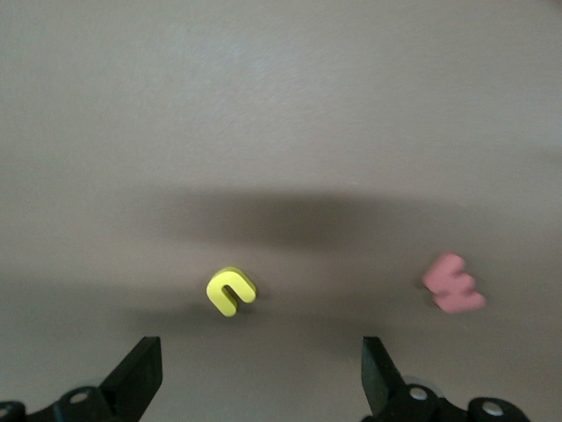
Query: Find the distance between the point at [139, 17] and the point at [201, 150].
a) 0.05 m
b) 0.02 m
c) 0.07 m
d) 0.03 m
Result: c)
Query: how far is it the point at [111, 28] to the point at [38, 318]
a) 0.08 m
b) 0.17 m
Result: b)
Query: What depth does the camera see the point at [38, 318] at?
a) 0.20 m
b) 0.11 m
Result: a)
